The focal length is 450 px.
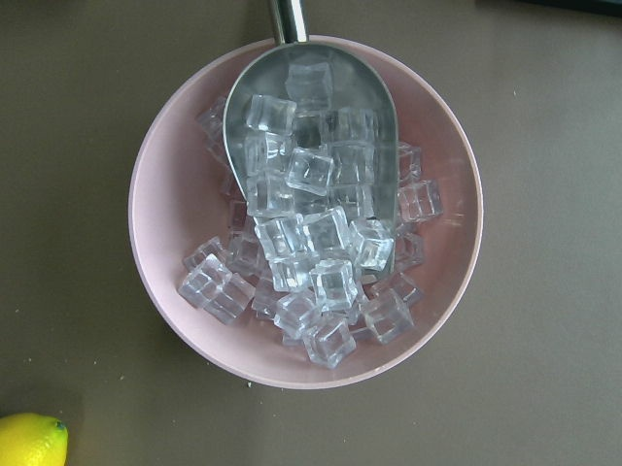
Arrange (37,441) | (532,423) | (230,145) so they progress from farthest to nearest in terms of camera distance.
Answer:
(532,423) > (37,441) > (230,145)

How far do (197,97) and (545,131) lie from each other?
10.43 inches

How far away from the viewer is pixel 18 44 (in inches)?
14.13

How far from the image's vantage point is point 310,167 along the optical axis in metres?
0.257

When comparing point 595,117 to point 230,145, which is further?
point 595,117

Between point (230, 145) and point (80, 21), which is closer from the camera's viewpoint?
point (230, 145)

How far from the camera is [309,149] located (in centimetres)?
26.3

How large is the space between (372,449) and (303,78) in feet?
0.900

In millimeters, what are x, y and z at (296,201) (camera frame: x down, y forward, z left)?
(-18, 264, 9)

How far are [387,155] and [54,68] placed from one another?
28.3cm

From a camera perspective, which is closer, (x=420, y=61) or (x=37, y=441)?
(x=37, y=441)

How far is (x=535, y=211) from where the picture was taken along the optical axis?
1.149 feet

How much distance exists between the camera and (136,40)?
358 mm

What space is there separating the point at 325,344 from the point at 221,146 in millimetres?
145

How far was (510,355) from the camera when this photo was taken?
34.6 centimetres

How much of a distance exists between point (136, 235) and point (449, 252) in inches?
7.36

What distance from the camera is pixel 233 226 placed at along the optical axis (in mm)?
324

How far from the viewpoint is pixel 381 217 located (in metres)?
0.264

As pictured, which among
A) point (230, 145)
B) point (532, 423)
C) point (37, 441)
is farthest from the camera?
point (532, 423)

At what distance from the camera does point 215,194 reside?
0.328 m

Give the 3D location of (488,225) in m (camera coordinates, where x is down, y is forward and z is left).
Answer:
(-0.005, 0.350, -0.137)

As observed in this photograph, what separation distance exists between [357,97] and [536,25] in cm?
20.1

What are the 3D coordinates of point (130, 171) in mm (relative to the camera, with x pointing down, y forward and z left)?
(-48, 355, 143)
